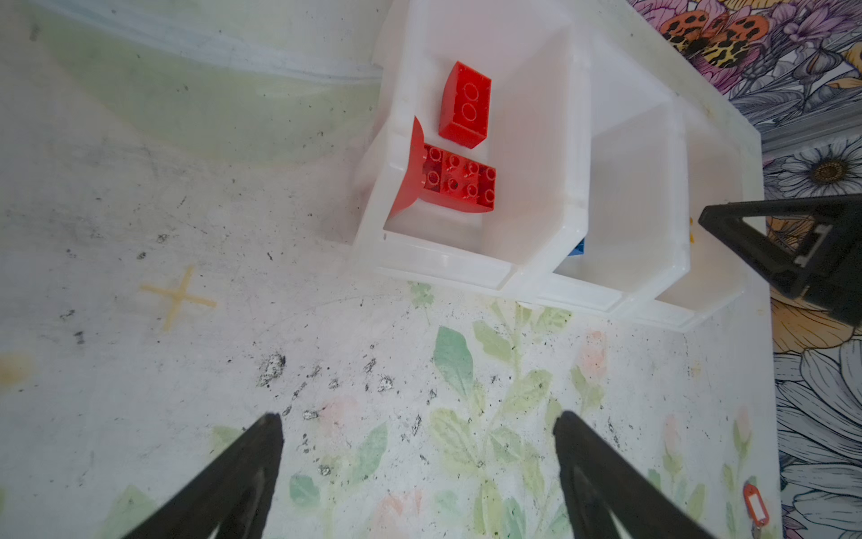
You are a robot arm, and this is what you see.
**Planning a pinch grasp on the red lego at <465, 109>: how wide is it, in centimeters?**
About 3.7 centimeters, judging by the image.

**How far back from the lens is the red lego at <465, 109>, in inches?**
It's 9.0 inches away.

